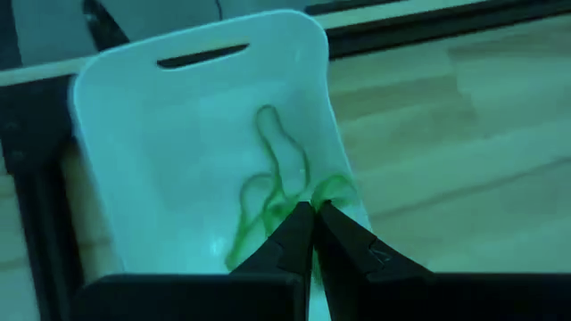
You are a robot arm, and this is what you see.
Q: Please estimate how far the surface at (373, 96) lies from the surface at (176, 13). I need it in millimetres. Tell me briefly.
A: Straight line: 174 millimeters.
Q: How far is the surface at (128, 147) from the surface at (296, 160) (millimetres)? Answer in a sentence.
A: It comes to 127 millimeters.
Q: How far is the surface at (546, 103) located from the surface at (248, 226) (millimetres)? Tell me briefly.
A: ~288 millimeters
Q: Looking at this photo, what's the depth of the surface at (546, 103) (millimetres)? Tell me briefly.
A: Looks like 260 millimeters.
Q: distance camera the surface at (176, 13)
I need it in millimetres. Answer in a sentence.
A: It's about 231 millimeters away.
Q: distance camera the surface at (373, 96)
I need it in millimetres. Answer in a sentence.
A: That's 243 millimeters.
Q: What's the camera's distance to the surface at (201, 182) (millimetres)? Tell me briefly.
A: Close to 221 millimeters.
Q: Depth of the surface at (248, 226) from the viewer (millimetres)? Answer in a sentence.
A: The depth is 217 millimeters.
